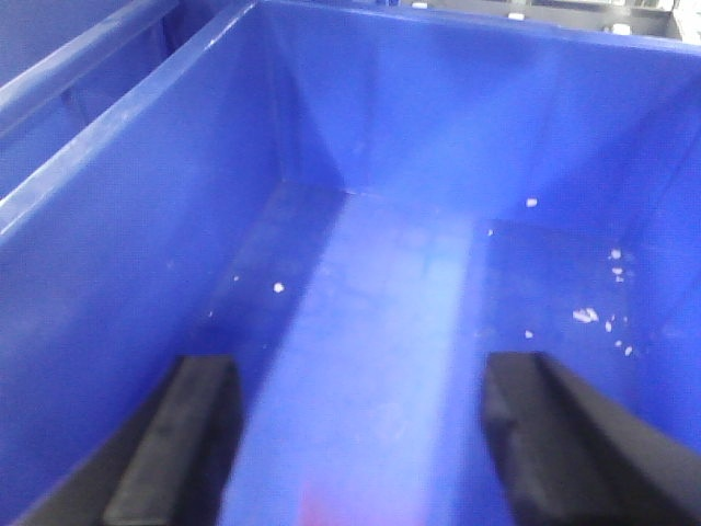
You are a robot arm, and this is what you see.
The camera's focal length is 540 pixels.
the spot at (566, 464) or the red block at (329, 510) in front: spot at (566, 464)
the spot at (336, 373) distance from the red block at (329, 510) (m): 0.088
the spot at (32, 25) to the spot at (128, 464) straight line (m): 0.503
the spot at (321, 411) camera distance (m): 0.350
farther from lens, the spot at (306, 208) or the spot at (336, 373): spot at (306, 208)
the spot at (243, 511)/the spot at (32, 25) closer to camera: spot at (243, 511)
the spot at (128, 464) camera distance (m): 0.082
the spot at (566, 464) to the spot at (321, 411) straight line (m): 0.273
